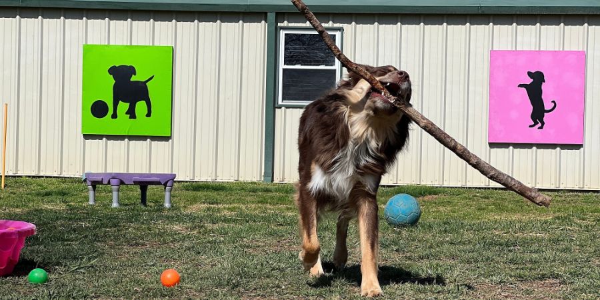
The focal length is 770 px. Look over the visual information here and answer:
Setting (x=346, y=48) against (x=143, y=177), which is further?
(x=346, y=48)

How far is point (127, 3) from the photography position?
1359 centimetres

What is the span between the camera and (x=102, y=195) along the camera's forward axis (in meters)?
11.4

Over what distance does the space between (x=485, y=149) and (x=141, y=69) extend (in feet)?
20.7

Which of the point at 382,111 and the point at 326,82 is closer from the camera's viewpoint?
the point at 382,111

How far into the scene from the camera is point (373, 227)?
5496mm

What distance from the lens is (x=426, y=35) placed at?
13.7 m

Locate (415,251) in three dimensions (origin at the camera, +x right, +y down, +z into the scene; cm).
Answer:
(107, 94, 714)

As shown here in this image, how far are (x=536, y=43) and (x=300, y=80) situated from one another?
13.8ft

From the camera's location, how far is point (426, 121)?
526 centimetres

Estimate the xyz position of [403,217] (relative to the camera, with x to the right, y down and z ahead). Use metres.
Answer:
(1.13, 0.74, 8.43)

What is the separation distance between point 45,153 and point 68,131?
591 mm

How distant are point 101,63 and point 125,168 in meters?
1.93

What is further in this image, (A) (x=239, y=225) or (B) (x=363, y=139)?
(A) (x=239, y=225)

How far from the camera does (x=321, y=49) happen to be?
13789mm

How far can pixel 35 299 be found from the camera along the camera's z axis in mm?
4965

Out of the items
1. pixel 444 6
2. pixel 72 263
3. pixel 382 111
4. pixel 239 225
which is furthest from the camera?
pixel 444 6

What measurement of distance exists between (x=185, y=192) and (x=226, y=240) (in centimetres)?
471

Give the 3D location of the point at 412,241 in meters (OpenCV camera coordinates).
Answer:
(1.12, 0.91, 7.67)

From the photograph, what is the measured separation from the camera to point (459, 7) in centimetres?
1339

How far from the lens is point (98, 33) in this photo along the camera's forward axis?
1390 centimetres

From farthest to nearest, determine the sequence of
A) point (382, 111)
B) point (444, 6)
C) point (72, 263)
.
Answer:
point (444, 6) > point (72, 263) > point (382, 111)

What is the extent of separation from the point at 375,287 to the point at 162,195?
685 cm
